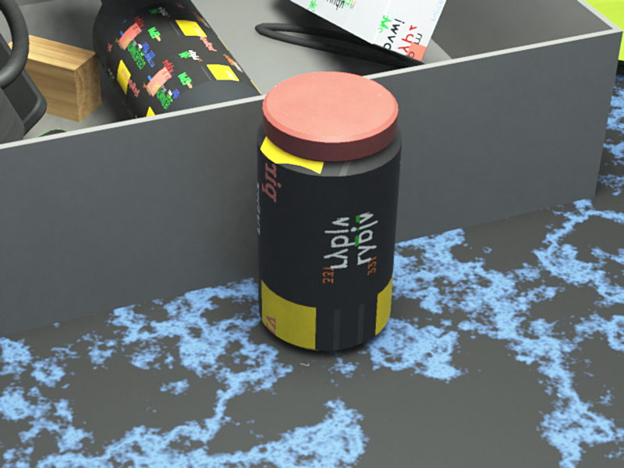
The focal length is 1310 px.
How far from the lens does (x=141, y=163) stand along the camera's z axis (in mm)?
701

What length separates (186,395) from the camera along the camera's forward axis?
2.274ft

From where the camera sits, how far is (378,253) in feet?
2.27

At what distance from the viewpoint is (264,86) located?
0.95m

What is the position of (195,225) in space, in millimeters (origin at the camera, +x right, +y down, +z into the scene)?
(-66, -5, 738)

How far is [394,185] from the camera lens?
2.223ft

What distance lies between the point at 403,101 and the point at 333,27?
300 millimetres

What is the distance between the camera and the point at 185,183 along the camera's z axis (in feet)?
2.36

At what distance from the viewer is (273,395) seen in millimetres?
695

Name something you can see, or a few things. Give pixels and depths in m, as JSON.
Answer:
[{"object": "block", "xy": [65, 77], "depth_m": 0.892}]

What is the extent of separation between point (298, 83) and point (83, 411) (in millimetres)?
205

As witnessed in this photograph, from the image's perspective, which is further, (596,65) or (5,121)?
(596,65)

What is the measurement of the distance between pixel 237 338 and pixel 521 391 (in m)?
0.16

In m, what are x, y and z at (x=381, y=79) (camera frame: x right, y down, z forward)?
(0.039, -0.086, 0.731)

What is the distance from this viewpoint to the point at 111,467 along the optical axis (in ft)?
2.13

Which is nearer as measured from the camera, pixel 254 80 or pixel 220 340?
pixel 220 340

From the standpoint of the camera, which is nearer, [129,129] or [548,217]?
[129,129]

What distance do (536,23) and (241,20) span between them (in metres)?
0.27
